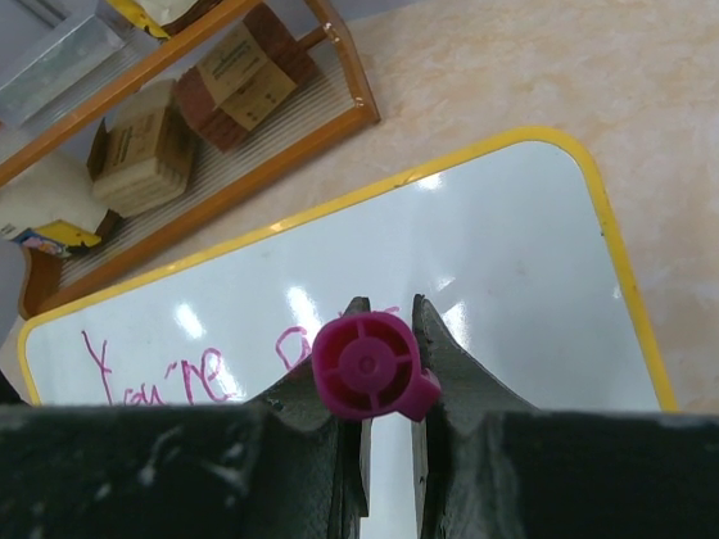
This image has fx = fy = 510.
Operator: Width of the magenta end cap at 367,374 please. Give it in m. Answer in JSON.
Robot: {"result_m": 0.016}
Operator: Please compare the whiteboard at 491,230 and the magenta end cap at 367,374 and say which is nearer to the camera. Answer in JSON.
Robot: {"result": "magenta end cap"}
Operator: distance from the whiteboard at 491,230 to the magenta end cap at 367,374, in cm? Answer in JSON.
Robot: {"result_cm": 12.9}
